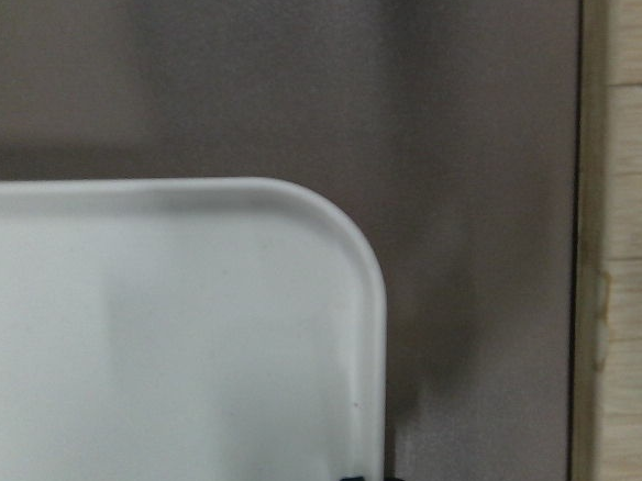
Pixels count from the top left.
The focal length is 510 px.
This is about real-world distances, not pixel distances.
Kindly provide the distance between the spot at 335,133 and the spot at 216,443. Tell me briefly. Close to 98 millimetres.
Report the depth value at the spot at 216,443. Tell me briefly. 152 millimetres, roughly.
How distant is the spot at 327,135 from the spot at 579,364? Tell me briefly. About 101 millimetres.
